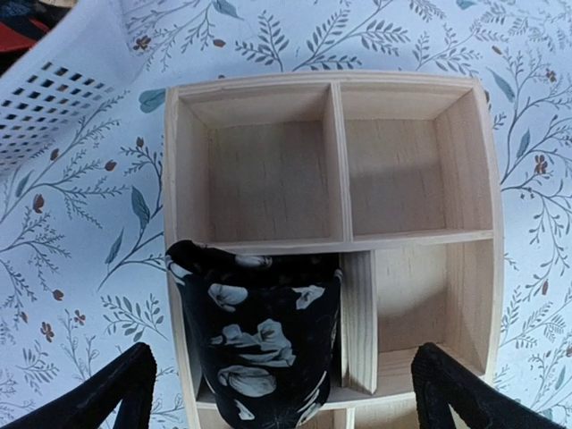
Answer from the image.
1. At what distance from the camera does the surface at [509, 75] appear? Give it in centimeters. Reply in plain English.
In camera coordinates, the surface at [509, 75] has a depth of 17.7 centimeters.
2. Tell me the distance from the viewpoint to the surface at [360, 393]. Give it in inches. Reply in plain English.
The depth of the surface at [360, 393] is 4.9 inches.
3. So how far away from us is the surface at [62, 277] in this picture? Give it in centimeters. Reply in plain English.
In this image, the depth of the surface at [62, 277] is roughly 18.7 centimeters.
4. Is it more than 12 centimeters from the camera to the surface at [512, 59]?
Yes.
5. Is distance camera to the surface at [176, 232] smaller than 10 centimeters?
No.
